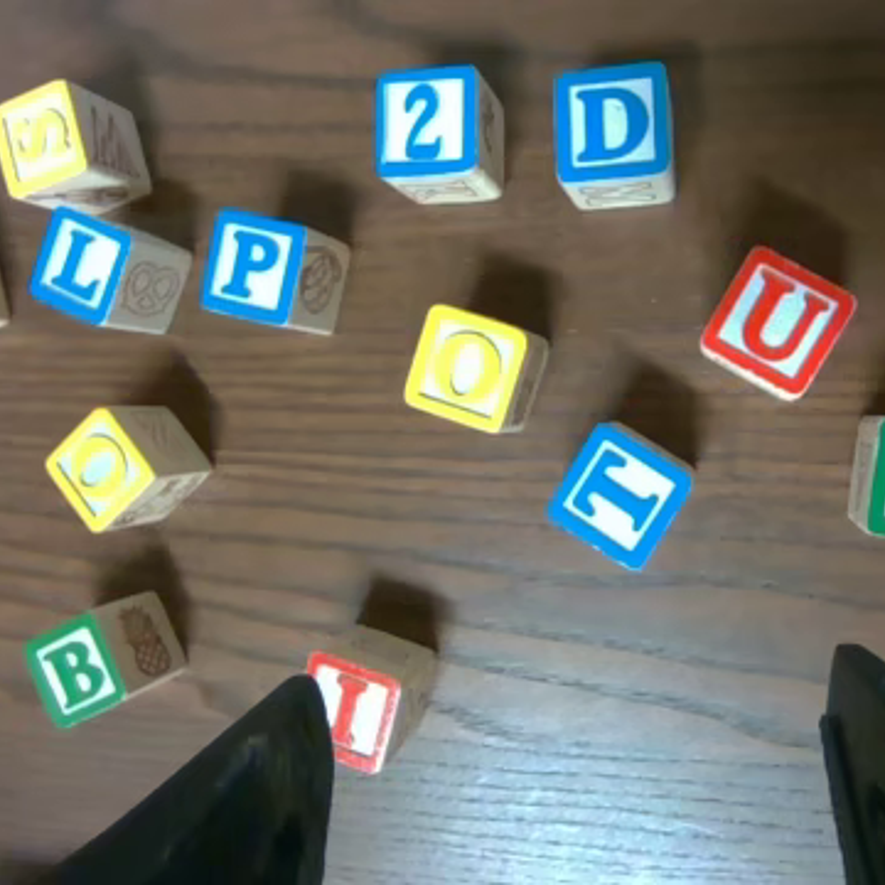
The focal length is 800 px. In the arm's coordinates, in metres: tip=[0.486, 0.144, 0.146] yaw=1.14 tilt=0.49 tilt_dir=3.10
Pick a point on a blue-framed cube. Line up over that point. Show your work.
Blue-framed cube: pixel (625, 487)
Where the gripper would land: (655, 566)
Error right in the image ~ -0.005 m
Error up in the image ~ 0.024 m
Image right, in the arm's axes = (cos(yaw), sin(yaw)) = (cos(1.14), sin(1.14)) = (0.418, 0.909)
Image up, in the arm's axes = (-sin(yaw), cos(yaw)) = (-0.909, 0.418)
Move = error right * image right + error up * image up = -0.005 * (0.418, 0.909) + 0.024 * (-0.909, 0.418) = (-0.024, 0.005) m
New position = tip + move = (0.486, 0.144) + (-0.024, 0.005) = (0.462, 0.149) m
Length of the move = sqrt((-0.024)**2 + 0.005**2) = 0.025 m
Already lined up (within 0.02 m)? 0.025 >= 0.02, so no
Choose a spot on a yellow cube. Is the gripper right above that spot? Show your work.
Yellow cube: pixel (478, 367)
Where the gripper would land: (655, 566)
Error right in the image ~ -0.046 m
Error up in the image ~ 0.057 m
Image right, in the arm's axes = (cos(yaw), sin(yaw)) = (cos(1.14), sin(1.14)) = (0.418, 0.909)
Image up, in the arm's axes = (-sin(yaw), cos(yaw)) = (-0.909, 0.418)
Move = error right * image right + error up * image up = -0.046 * (0.418, 0.909) + 0.057 * (-0.909, 0.418) = (-0.071, -0.018) m
New position = tip + move = (0.486, 0.144) + (-0.071, -0.018) = (0.415, 0.126) m
Length of the move = sqrt((-0.071)**2 + (-0.018)**2) = 0.073 m
Lined up (within 0.02 m)? 0.073 >= 0.02, so no
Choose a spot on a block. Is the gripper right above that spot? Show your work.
Block: pixel (785, 310)
Where the gripper would land: (655, 566)
Error right in the image ~ 0.036 m
Error up in the image ~ 0.070 m
Image right, in the arm's axes = (cos(yaw), sin(yaw)) = (cos(1.14), sin(1.14)) = (0.418, 0.909)
Image up, in the arm's axes = (-sin(yaw), cos(yaw)) = (-0.909, 0.418)
Move = error right * image right + error up * image up = 0.036 * (0.418, 0.909) + 0.070 * (-0.909, 0.418) = (-0.049, 0.062) m
New position = tip + move = (0.486, 0.144) + (-0.049, 0.062) = (0.437, 0.206) m
Length of the move = sqrt((-0.049)**2 + 0.062**2) = 0.079 m
Lined up (within 0.02 m)? 0.079 >= 0.02, so no
